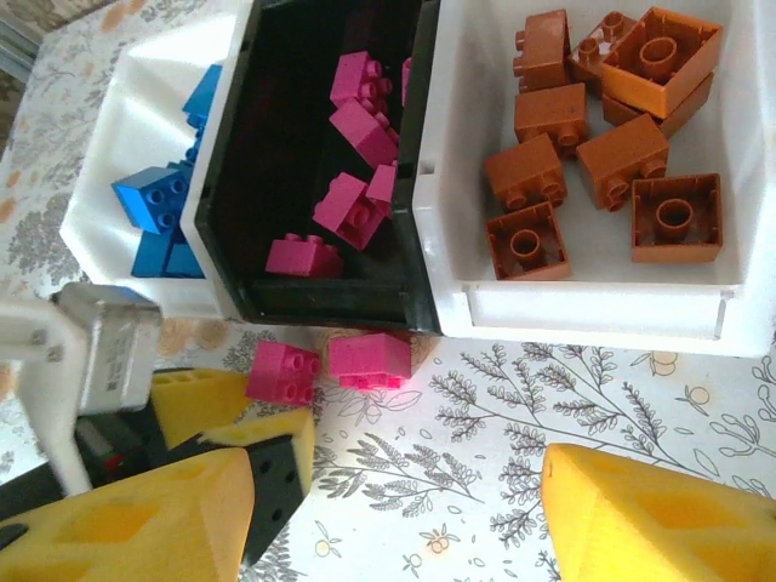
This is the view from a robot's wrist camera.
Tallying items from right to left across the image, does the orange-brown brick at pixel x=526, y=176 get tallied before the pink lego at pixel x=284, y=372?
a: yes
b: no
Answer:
a: yes
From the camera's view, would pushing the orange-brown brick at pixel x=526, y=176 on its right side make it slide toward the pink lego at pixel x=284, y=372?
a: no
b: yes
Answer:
b: yes
